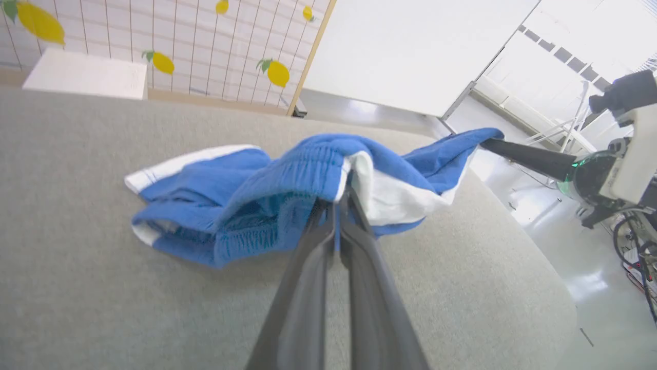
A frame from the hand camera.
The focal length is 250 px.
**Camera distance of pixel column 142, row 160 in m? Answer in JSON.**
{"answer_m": 0.242}

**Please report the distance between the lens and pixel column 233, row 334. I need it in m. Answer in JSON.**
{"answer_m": 0.179}

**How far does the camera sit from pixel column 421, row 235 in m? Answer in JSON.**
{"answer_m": 0.344}

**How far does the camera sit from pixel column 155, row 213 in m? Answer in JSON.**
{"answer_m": 0.189}

